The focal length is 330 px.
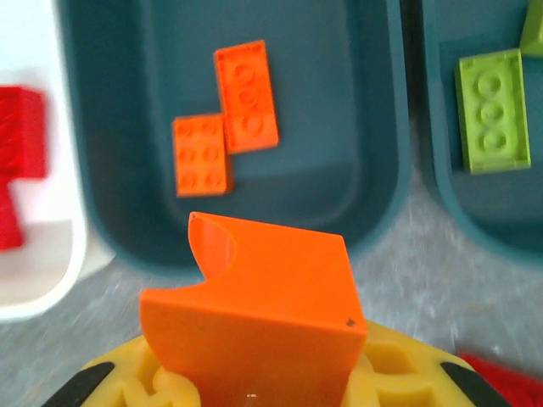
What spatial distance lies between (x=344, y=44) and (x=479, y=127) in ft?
0.313

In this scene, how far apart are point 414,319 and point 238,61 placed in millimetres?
199

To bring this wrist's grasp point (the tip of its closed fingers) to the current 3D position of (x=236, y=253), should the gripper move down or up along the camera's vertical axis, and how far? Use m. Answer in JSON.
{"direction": "up", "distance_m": 0.024}

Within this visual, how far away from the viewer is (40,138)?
0.759 ft

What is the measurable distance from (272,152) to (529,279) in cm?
17.9

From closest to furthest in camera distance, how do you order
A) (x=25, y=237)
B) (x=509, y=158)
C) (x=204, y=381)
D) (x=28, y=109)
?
(x=204, y=381)
(x=509, y=158)
(x=28, y=109)
(x=25, y=237)

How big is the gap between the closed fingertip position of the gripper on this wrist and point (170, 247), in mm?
111

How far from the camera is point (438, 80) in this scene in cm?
14.3

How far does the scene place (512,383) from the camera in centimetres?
19.2

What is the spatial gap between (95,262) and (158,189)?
0.057 metres

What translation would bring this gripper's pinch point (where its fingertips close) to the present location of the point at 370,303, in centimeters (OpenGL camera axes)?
(6.2, -3.2, -12.4)

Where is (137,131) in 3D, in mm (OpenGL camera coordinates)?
(-84, 42, -204)

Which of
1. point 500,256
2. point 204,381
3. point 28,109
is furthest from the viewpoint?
point 28,109

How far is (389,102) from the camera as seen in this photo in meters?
0.159

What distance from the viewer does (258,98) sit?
204 mm

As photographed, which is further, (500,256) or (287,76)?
(287,76)

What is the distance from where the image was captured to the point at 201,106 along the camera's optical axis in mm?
224

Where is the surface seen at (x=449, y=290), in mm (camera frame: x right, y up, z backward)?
(111, -57, -210)

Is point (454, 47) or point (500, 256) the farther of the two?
point (454, 47)

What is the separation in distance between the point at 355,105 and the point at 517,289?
0.500 feet

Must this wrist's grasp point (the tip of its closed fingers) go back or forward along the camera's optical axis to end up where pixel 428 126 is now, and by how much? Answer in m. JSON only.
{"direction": "forward", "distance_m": 0.056}

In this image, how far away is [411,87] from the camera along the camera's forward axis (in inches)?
7.34

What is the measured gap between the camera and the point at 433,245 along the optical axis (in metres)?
0.210

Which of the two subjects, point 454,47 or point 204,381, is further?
point 454,47

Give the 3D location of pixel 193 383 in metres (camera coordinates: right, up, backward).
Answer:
(-0.014, -0.032, -0.058)

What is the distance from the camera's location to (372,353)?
6.9cm

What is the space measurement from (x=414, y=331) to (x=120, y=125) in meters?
0.222
